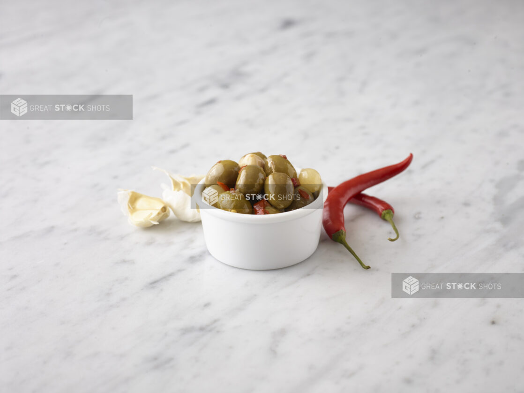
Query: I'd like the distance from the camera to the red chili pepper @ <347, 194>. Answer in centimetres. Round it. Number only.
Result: 66
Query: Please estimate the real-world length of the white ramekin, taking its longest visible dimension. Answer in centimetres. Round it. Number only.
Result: 8
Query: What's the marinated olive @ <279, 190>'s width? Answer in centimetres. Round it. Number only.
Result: 2
